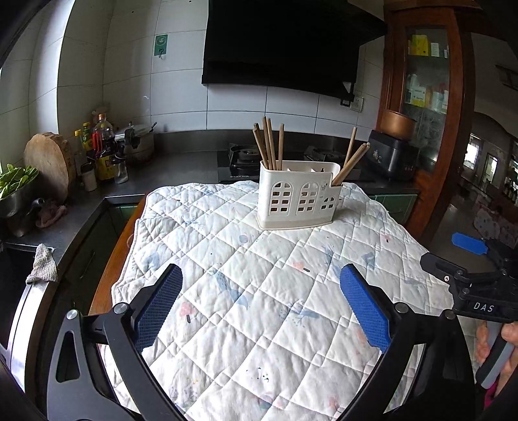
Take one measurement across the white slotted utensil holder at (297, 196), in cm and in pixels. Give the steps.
Real size ≈ 15.7 cm
Opposite edges: (298, 227), (299, 161)
Size in pixels = √((299 − 298)² + (227 − 161)²) = 66 px
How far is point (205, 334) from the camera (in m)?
0.233
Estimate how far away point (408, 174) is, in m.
0.910
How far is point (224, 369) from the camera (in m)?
0.191
